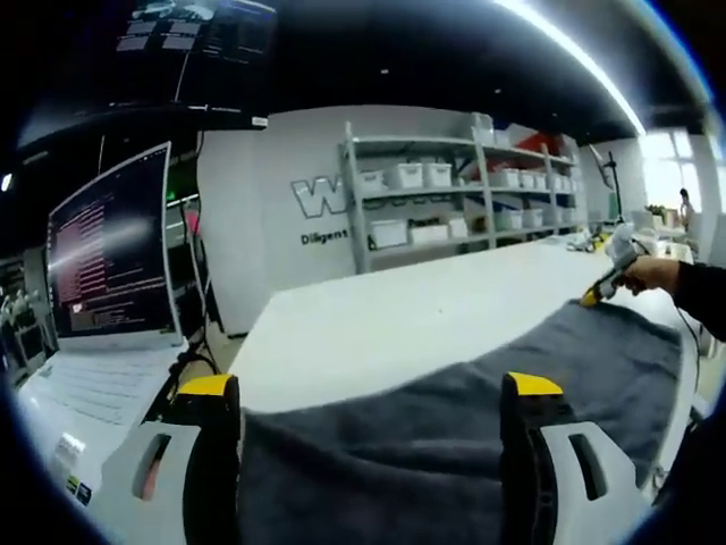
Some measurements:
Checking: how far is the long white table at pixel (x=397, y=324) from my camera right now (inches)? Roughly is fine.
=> The depth is 20 in.
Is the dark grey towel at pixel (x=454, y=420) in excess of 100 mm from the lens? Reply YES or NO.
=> YES
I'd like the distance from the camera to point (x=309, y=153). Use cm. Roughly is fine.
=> The camera is 249 cm from point (x=309, y=153).
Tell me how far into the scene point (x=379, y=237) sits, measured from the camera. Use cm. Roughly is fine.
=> That's 243 cm.
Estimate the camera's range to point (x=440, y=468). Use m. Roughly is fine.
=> That's 0.16 m.
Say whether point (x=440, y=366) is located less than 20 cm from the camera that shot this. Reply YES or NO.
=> NO
